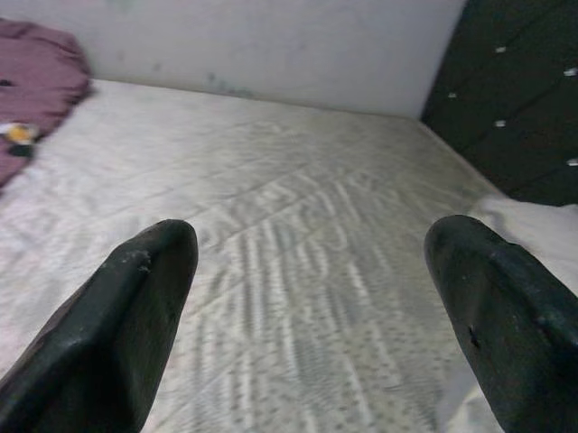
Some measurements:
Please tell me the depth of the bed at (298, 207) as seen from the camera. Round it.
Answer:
~82 cm
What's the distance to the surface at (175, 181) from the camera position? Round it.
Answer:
~81 cm
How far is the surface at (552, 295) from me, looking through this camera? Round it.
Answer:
~6 cm
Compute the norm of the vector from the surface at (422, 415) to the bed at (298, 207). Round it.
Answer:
~47 cm
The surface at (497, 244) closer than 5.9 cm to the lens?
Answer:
No
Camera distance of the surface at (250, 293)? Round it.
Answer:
~59 cm
